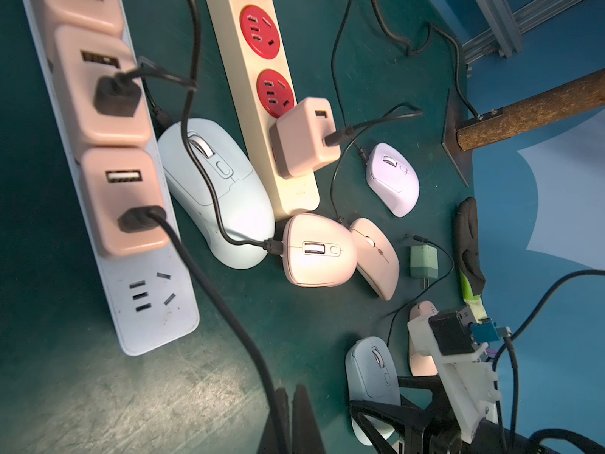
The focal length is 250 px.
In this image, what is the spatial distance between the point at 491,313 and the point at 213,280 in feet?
2.275

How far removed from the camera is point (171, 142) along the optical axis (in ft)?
0.517

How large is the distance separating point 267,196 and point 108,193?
109mm

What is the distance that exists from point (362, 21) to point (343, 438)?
478 millimetres

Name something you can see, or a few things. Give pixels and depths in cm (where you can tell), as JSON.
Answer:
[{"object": "black cable", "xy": [214, 299]}, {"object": "white power strip", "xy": [155, 310], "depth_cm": 13.9}, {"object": "pink adapter", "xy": [124, 208], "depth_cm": 9.9}]

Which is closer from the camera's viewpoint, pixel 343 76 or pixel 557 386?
pixel 343 76

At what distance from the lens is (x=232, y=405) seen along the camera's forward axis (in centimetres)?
18.7

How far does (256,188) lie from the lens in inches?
7.27

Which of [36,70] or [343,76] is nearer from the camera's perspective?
[36,70]

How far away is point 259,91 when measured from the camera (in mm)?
200

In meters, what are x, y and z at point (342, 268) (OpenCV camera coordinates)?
(0.035, 0.035, 0.227)

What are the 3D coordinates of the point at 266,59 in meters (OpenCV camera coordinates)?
(-0.030, -0.122, 0.208)

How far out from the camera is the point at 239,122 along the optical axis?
0.218 meters

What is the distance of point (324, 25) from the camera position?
1.013 ft

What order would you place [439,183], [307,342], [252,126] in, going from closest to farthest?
1. [252,126]
2. [307,342]
3. [439,183]

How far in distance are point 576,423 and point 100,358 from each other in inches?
32.67

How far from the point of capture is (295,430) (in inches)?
2.63

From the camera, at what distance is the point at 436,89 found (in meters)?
0.509
